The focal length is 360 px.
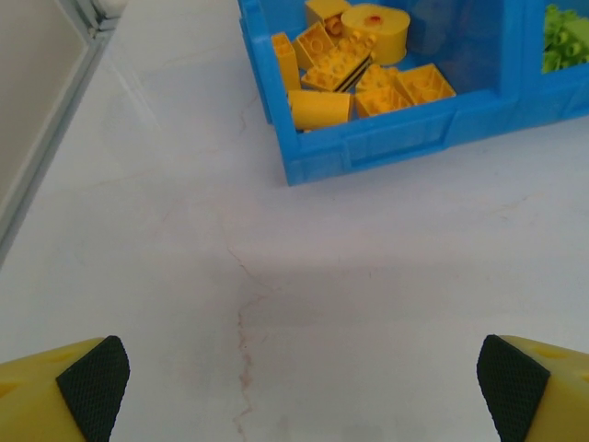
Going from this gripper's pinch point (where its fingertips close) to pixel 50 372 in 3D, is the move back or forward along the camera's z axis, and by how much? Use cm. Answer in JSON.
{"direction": "back", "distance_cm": 2.2}

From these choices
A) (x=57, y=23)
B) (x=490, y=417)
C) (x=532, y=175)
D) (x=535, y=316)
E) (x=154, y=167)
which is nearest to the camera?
(x=490, y=417)

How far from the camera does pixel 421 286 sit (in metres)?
0.221

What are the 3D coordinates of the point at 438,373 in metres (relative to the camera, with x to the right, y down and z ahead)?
(0.078, 0.083, 0.194)

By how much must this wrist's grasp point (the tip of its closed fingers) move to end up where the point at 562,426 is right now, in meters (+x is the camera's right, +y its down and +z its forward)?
(0.047, 0.003, -0.028)

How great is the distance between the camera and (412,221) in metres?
0.246

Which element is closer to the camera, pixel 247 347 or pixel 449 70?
pixel 247 347

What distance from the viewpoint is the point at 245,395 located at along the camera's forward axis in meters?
0.203

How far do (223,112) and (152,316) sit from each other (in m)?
0.191

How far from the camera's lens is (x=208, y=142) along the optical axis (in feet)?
1.034

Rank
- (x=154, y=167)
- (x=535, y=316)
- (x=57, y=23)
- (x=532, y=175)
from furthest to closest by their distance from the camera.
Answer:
(x=57, y=23) → (x=154, y=167) → (x=532, y=175) → (x=535, y=316)

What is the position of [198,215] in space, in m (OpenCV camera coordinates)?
(-0.073, -0.004, 0.275)

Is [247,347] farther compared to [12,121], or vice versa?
[12,121]

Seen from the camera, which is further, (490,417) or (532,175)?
(532,175)

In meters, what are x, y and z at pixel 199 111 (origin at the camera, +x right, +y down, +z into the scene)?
(-0.090, -0.102, 0.339)

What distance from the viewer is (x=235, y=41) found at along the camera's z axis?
39.3 cm

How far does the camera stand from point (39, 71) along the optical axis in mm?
439

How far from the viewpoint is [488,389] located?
0.089 m

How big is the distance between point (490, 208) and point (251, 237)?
0.165 metres

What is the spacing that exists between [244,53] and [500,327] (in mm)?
339

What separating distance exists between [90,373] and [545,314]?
8.82 inches

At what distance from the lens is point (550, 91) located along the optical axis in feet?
0.718

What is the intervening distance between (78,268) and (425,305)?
9.59 inches

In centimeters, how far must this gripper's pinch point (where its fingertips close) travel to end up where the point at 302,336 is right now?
12.7

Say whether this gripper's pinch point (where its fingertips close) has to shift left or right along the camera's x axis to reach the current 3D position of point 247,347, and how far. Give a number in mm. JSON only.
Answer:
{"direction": "left", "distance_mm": 30}

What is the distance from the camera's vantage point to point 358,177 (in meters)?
0.272

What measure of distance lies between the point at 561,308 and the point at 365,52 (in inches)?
9.56
